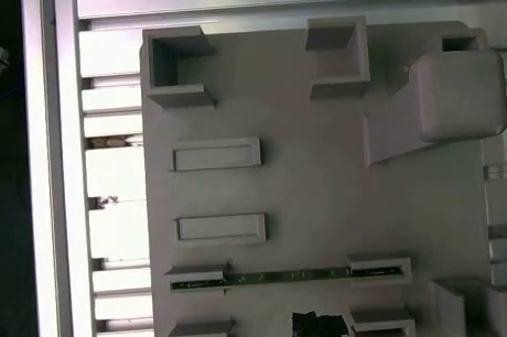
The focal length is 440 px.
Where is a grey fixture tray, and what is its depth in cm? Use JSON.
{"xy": [273, 224], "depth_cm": 27.8}
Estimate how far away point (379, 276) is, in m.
0.254
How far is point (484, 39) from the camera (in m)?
0.247
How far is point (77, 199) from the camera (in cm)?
28.5
